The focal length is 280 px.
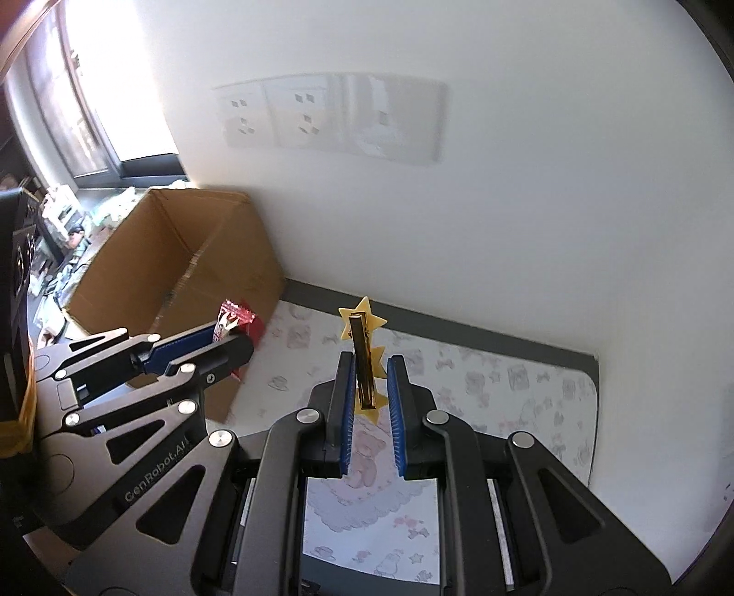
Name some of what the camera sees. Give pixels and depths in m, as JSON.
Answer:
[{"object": "gold star clip", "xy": [365, 362], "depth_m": 0.123}]

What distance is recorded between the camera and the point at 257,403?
0.402m

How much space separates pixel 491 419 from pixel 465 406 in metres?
0.048

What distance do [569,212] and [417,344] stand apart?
308 millimetres

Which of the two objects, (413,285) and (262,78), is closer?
(262,78)

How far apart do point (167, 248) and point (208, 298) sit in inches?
11.27

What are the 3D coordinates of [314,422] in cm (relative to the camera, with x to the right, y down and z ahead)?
(-1.5, 3.6, 7.4)

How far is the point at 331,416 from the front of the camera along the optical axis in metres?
0.079

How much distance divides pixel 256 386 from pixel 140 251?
0.349m

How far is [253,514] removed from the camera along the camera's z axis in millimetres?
39

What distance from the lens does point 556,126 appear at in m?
0.164

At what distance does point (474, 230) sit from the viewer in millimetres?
298

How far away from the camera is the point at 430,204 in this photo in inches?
11.33

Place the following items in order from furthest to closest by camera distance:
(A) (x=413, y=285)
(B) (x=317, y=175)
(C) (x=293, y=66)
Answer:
(A) (x=413, y=285)
(B) (x=317, y=175)
(C) (x=293, y=66)

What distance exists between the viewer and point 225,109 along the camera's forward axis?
24.8cm

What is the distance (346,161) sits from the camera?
0.274m

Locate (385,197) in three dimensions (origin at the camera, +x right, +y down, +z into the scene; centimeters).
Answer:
(2.1, -10.8, 30.0)

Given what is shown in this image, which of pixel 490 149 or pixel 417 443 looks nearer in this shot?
pixel 417 443
